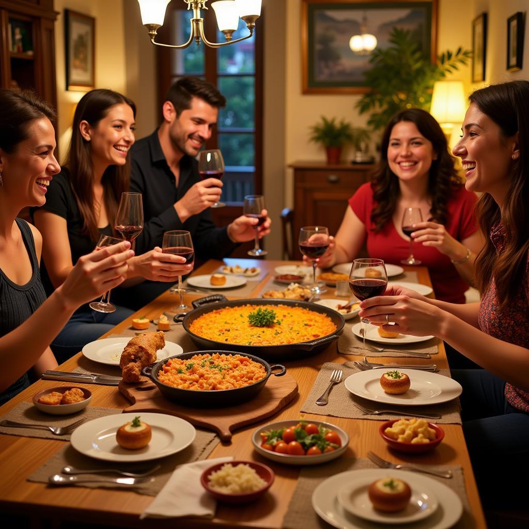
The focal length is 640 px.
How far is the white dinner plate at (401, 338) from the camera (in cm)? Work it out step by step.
Edges: (352, 325), (428, 340)
Actual size ≈ 23.6 cm
Size in the image = √((428 - 352)² + (340 - 325)²) = 77 px
Depth = focal length · actual size / size in the image = 640 · 23.6 / 77 = 196.2 cm
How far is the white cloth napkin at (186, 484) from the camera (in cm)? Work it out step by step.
Edges: (140, 518), (232, 458)
Actual size ≈ 18.9 cm
Size in the image = √((232 - 140)² + (518 - 458)²) = 110 px
Depth = focal length · actual size / size in the image = 640 · 18.9 / 110 = 110.0 cm
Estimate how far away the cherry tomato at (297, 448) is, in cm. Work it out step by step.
Edges: (287, 451), (304, 451)
Actual size ≈ 3.3 cm
Size in the image = 304 - 287 = 17 px
Depth = focal length · actual size / size in the image = 640 · 3.3 / 17 = 124.2 cm
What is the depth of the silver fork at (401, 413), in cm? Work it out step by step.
Edges: (354, 405), (439, 419)
Actual size ≈ 19.5 cm
Size in the image = √((439 - 354)² + (419 - 405)²) = 86 px
Depth = focal length · actual size / size in the image = 640 · 19.5 / 86 = 145.1 cm
